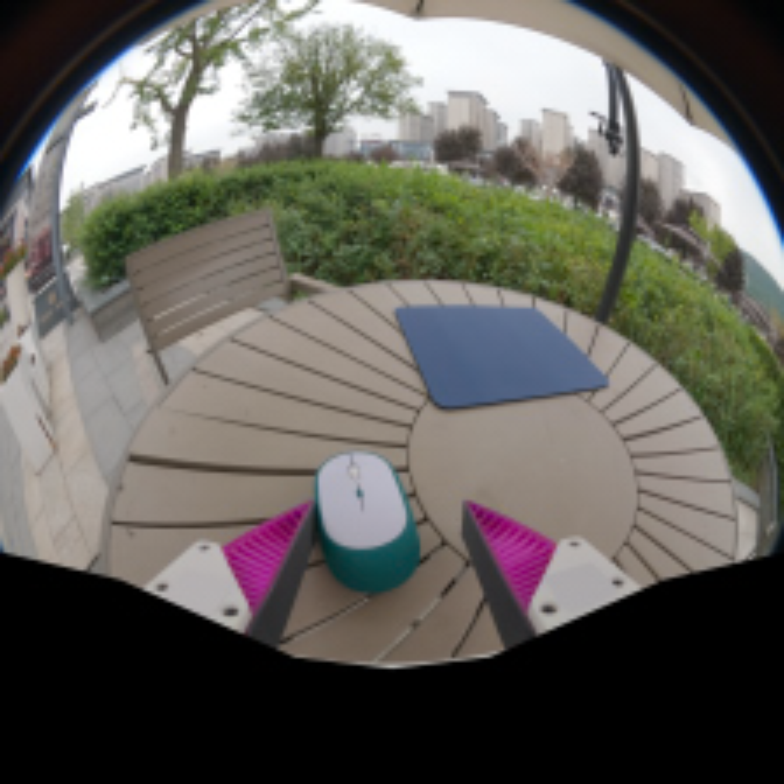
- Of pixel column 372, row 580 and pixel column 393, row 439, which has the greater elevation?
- pixel column 372, row 580
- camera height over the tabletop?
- 19.8 cm
